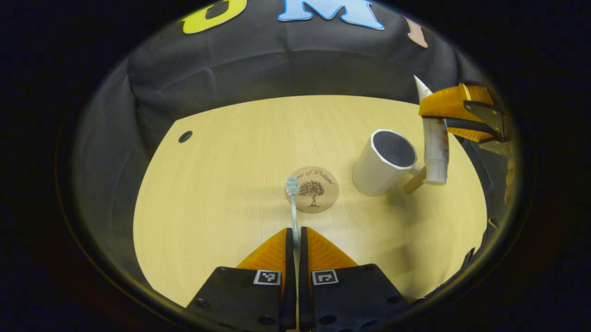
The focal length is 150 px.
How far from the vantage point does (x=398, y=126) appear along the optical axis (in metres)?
0.36

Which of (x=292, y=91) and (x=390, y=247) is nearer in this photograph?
(x=390, y=247)

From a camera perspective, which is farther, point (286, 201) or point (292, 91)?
point (292, 91)

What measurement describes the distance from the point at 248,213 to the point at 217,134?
26.7 cm

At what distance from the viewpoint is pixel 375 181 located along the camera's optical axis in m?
0.20

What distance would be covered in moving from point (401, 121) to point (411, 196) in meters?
0.32

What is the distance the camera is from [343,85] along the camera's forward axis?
43.9 cm

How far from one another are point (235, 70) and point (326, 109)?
0.36m

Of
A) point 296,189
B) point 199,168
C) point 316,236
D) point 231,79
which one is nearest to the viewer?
point 316,236

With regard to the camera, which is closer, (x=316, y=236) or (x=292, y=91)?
(x=316, y=236)

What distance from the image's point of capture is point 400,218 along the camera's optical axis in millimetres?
209

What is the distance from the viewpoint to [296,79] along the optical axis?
42.4 cm

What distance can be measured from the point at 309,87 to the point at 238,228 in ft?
1.74

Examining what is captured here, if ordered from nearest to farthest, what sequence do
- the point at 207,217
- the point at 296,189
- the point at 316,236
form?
1. the point at 316,236
2. the point at 296,189
3. the point at 207,217

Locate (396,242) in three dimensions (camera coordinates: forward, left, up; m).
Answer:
(0.183, -0.177, -0.145)

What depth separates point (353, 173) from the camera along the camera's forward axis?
26.0cm

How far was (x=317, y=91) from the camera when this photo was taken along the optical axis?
46.9 cm

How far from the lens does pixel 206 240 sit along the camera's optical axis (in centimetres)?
20.1

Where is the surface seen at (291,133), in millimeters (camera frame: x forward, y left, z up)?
(339, 9, 98)

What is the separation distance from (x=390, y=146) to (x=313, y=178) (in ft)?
0.51

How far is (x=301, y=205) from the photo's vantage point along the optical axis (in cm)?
23.7

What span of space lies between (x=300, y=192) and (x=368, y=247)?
16.0 centimetres

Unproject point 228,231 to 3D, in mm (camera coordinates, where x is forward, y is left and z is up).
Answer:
(213, 113, -119)
